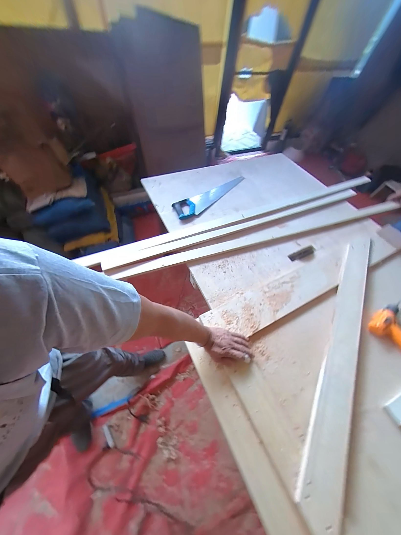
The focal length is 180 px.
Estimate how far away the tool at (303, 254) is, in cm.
94.2
